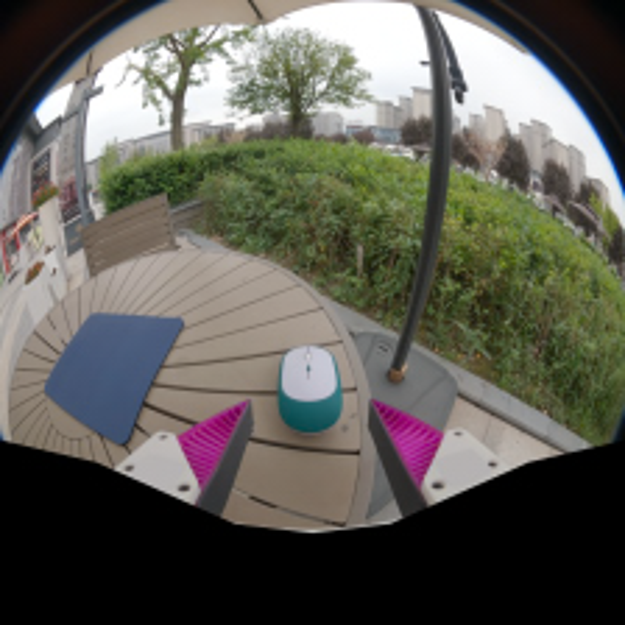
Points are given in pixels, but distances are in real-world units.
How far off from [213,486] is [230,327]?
0.262m

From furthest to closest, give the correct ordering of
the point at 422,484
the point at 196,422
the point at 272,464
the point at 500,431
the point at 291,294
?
the point at 500,431
the point at 291,294
the point at 196,422
the point at 272,464
the point at 422,484

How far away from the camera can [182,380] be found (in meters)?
0.244

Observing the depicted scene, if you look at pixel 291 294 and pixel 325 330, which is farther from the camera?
pixel 291 294

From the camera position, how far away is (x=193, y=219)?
2815 mm

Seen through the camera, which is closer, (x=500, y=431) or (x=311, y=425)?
(x=311, y=425)

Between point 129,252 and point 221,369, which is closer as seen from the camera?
point 221,369

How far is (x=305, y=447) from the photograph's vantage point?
0.636 feet

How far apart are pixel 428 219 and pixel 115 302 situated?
2.405 ft

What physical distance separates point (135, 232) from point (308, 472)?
1.110m

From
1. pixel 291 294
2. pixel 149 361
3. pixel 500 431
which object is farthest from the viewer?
pixel 500 431

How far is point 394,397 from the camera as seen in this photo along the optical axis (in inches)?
35.24

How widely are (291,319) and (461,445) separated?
0.272m

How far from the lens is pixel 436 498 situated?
0.054 m

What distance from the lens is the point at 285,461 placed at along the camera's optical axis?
18.1 cm

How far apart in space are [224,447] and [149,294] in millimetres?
403

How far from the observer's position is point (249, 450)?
0.616 ft

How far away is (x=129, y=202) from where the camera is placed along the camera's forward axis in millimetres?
2233

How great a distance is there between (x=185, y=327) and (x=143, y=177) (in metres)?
3.289

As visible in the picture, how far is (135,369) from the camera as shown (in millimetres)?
242

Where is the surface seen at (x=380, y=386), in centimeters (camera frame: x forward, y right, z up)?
(94.2, 27.9, -30.7)

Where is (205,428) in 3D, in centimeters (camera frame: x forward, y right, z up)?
(11.1, -5.8, -6.3)

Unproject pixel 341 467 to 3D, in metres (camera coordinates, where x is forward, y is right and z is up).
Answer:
(0.176, 0.025, -0.133)
